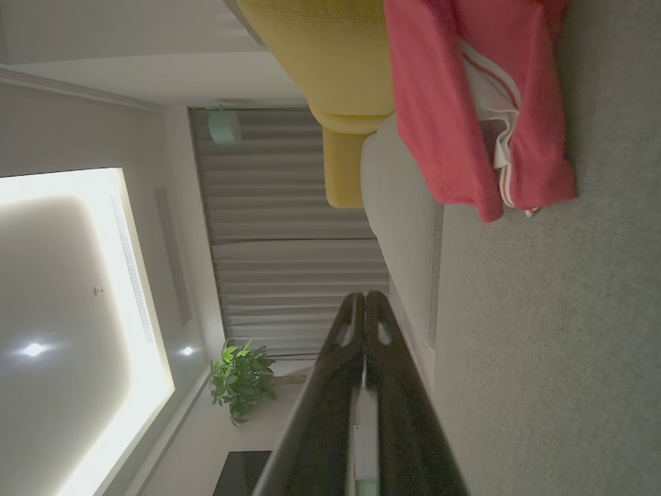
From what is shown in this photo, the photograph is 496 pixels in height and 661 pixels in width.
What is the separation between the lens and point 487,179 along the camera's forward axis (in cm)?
21.5

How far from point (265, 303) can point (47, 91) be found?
275.7 centimetres

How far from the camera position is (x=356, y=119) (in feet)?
5.592

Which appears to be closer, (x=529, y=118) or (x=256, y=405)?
(x=529, y=118)

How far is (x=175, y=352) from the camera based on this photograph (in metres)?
3.744

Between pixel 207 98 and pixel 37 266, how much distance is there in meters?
1.923

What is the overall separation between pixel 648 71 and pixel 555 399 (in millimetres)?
164

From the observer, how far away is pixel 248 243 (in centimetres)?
411.0

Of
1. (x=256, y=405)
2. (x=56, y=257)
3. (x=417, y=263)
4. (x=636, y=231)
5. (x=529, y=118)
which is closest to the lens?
(x=636, y=231)

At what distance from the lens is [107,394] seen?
2.603 metres

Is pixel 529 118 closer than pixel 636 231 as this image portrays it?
No

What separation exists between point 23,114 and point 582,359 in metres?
2.939

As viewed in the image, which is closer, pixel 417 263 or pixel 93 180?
pixel 417 263

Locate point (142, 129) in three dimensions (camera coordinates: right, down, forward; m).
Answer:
(-1.719, -1.077, 3.346)

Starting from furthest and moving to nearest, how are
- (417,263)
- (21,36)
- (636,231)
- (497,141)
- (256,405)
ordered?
1. (256,405)
2. (21,36)
3. (417,263)
4. (497,141)
5. (636,231)

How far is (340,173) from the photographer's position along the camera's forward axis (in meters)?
2.981

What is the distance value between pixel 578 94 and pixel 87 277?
302.9cm

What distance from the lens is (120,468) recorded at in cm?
269.3

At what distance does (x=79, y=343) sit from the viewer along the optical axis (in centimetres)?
240.9

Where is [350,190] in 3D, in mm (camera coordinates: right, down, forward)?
(177, -501, 3028)

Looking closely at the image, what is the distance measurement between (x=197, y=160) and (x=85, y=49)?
6.905 feet

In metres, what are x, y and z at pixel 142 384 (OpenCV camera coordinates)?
(-1.629, 1.192, 2.996)

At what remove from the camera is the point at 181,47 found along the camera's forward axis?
5.792ft
